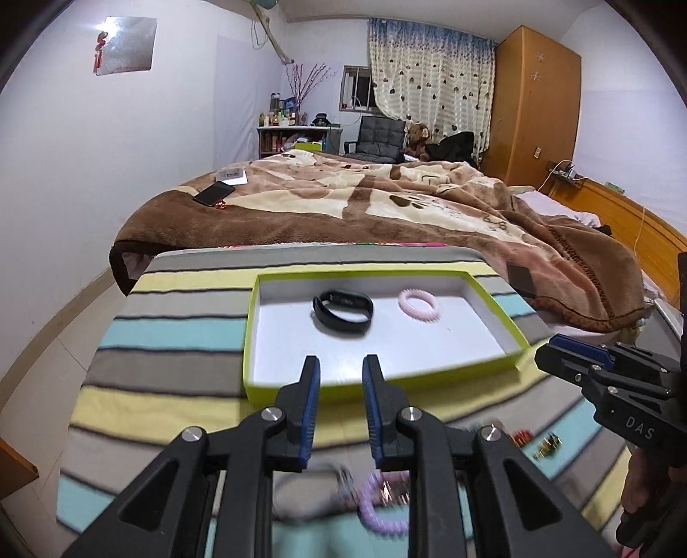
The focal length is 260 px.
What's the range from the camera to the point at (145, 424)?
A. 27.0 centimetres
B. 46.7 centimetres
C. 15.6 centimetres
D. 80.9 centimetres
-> C.
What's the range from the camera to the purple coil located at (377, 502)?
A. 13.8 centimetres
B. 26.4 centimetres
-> A.
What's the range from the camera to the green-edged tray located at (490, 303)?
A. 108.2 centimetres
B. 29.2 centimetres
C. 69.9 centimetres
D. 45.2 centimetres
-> B.
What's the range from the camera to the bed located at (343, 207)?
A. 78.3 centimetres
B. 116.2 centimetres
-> A.
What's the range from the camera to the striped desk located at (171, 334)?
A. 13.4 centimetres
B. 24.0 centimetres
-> B.
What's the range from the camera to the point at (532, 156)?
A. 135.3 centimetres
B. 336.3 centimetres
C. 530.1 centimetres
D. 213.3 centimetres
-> A.
